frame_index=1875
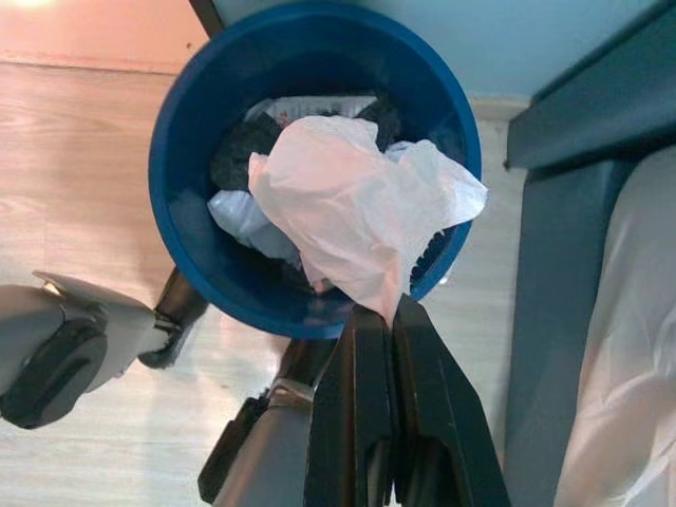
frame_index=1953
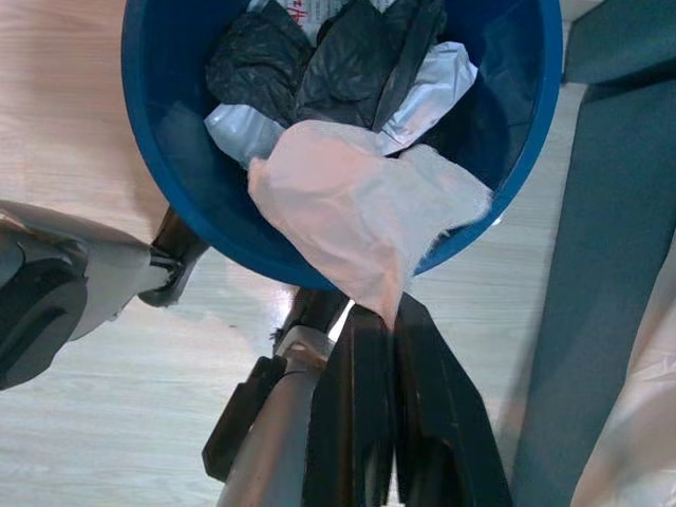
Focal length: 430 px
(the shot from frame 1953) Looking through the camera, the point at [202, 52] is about 36.9cm away.
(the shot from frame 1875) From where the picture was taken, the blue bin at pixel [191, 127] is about 41.2cm away.
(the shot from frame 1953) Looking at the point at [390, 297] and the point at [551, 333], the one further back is the point at [551, 333].
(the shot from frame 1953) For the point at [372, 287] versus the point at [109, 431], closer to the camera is the point at [372, 287].
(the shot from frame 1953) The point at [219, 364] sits 62.2cm from the camera.
